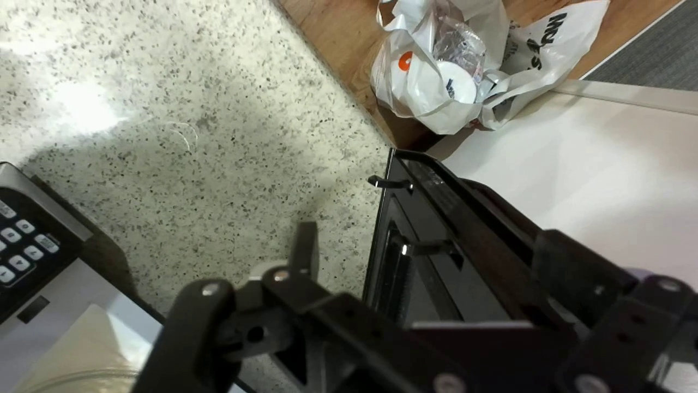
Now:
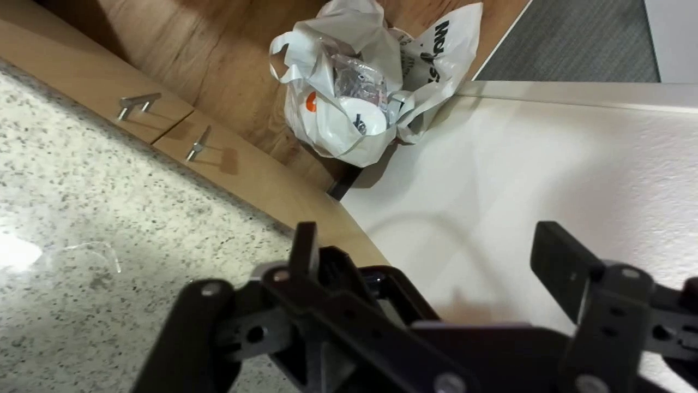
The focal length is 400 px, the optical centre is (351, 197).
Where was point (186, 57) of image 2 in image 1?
out of view
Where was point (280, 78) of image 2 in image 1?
[384, 26]
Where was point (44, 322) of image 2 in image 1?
[150, 144]
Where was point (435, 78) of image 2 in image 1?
[536, 67]
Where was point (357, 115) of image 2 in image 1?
[449, 81]
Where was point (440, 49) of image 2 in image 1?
[550, 40]
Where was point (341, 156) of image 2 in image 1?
[421, 117]
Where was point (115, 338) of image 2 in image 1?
[202, 182]
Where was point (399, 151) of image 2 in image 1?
[474, 135]
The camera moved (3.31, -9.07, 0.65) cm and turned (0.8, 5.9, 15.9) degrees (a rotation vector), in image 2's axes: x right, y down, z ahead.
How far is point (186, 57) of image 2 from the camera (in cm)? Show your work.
Match in image 1: out of view, so can't triangulate
Depth: about 107.5 cm
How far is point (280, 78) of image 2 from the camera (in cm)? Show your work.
Match in image 1: (384, 26)
Lens distortion: small
Without the rotation = (384, 26) rotated by (-0.8, -5.9, -15.9) degrees = (296, 35)
Parallax in y = 35 - 78 = -43 px
Pixels from centre = 35 - 197 = -162 px
Depth = (focal length * move down - pixels from centre * move ahead) / parallax = (400 * (-9.07) - (-162) * 0.65) / (-43) = (-3628 - (-105.3)) / (-43) = -3522.7 / (-43) = 81.9 cm
